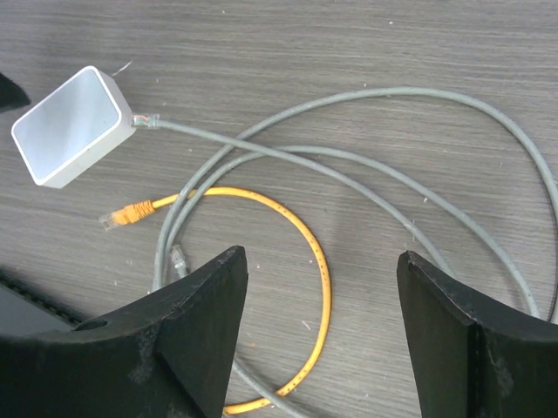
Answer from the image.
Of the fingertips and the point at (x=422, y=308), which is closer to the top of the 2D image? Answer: The fingertips.
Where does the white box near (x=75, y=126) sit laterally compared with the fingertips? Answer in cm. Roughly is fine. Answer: 22cm to the left.
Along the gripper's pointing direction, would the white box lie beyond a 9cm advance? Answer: Yep.
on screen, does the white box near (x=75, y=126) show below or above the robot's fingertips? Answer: Above.
